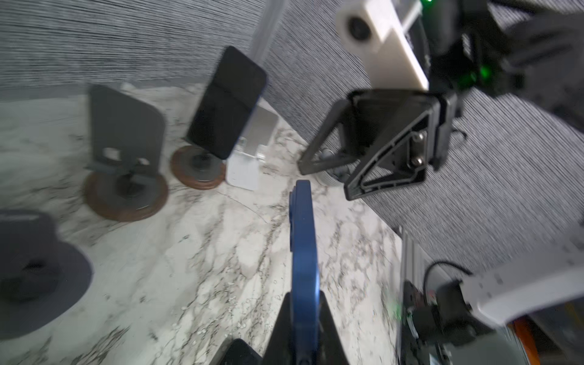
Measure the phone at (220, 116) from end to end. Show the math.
True span: about 14.4 cm
Endpoints: (205, 149), (249, 58)
Apparent span = sqrt((249 - 205)^2 + (149 - 58)^2) = 101 px
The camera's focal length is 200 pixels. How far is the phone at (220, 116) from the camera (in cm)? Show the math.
Distance = focal length * true span / apparent span = 200 * 14.4 / 101 = 28.5 cm
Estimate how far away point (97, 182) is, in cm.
27.0
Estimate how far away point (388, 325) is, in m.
0.426
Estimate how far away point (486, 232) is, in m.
0.617
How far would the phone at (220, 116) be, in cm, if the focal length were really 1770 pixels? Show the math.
Distance = focal length * true span / apparent span = 1770 * 14.4 / 101 = 252.4 cm
